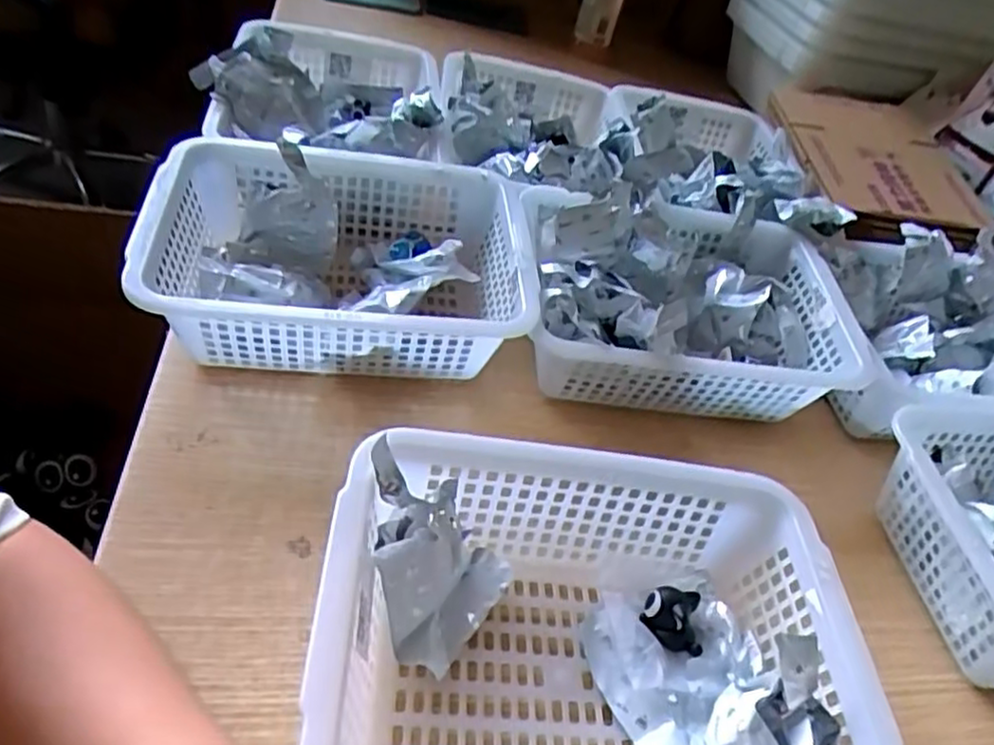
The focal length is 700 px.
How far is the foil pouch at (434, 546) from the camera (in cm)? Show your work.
Endpoints: (386, 434), (442, 678)
Actual size ≈ 13.5 cm
Size in pixels = sqrt((442 - 386)^2 + (678 - 434)^2) = 250 px
Depth = focal length * actual size / size in pixels = 700 * 13.5 / 250 = 37.8 cm
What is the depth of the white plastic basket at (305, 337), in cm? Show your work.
Endpoints: (129, 243), (539, 287)
Actual size ≈ 31.3 cm
Size in pixels = sqrt((539 - 129)^2 + (287 - 243)^2) = 412 px
Depth = focal length * actual size / size in pixels = 700 * 31.3 / 412 = 53.2 cm
